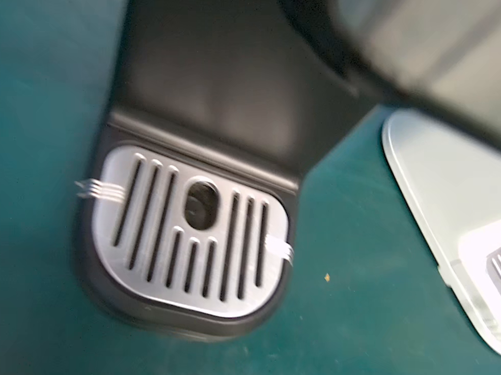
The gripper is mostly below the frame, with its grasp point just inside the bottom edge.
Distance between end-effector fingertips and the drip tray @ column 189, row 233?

roughly 3.2 in

